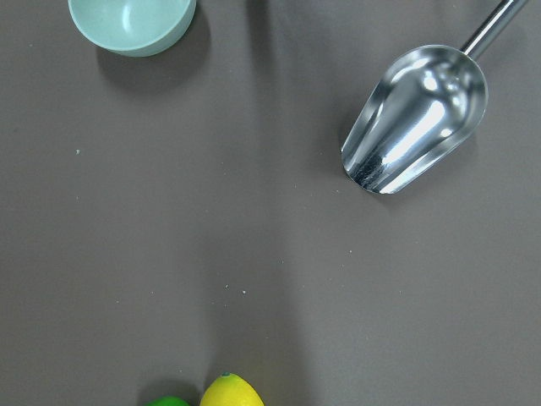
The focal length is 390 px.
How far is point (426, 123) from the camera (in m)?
0.37
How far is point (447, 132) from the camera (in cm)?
37.0
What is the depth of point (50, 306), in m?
0.44
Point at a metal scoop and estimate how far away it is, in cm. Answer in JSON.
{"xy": [427, 105], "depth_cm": 37.5}
